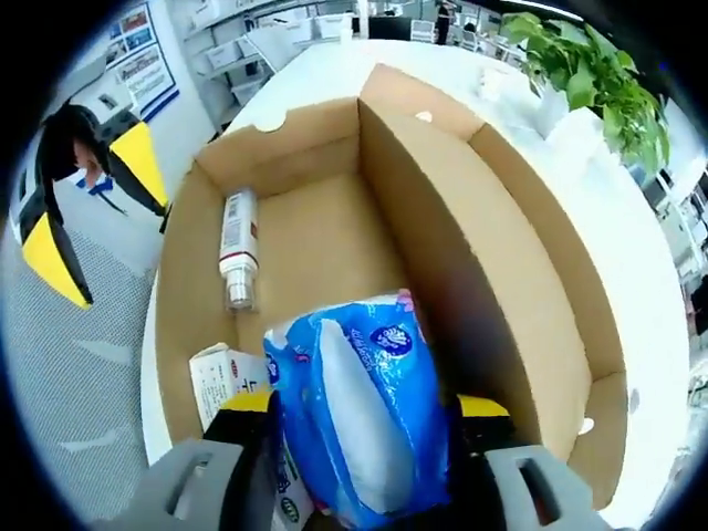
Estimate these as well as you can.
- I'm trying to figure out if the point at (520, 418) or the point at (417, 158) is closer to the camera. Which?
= point at (520, 418)
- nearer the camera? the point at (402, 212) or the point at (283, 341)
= point at (283, 341)
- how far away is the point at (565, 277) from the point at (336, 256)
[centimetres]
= 20.9
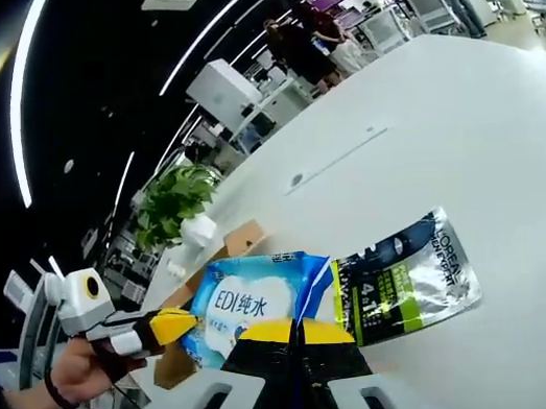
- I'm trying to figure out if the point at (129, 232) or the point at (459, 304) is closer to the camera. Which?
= point at (459, 304)
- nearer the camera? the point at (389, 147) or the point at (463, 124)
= point at (463, 124)
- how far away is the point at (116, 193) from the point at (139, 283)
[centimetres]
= 251.3
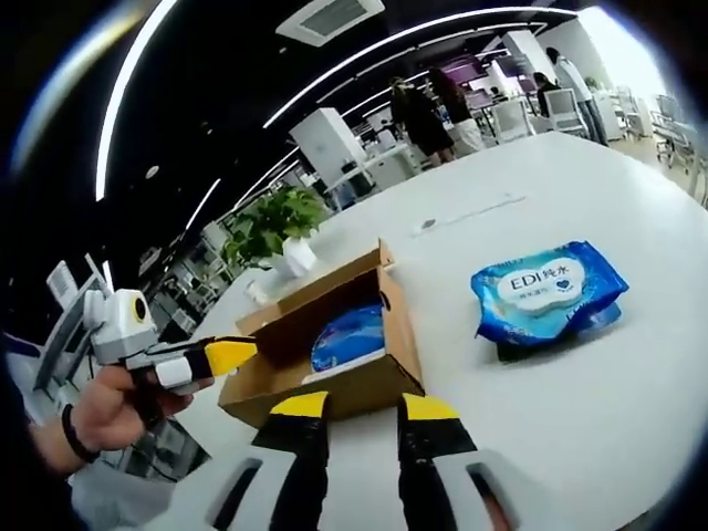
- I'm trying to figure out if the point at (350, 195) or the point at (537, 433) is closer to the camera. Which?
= point at (537, 433)
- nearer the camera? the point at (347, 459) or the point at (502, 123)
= point at (347, 459)
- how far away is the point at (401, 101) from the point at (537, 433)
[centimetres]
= 294.1
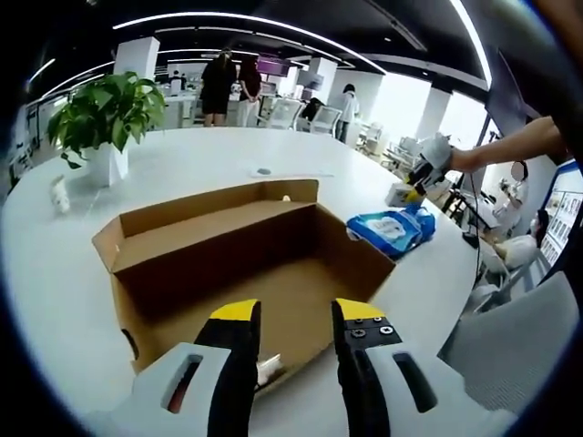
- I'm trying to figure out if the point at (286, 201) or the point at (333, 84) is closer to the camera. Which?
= point at (286, 201)
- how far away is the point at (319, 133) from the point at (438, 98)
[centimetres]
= 340.9
